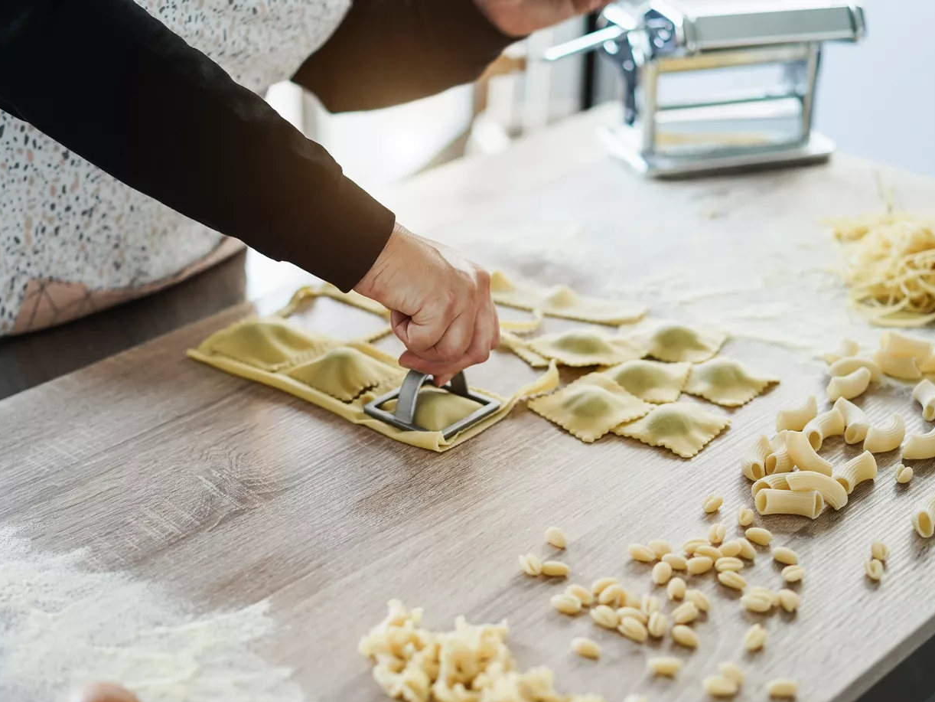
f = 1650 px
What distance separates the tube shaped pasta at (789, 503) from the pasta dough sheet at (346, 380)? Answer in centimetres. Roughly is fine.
approx. 28cm

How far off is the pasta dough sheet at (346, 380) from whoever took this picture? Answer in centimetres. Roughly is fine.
approx. 100cm

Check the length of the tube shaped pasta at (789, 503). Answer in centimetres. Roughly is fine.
approx. 4cm

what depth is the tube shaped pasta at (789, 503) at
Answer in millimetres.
approx. 867mm

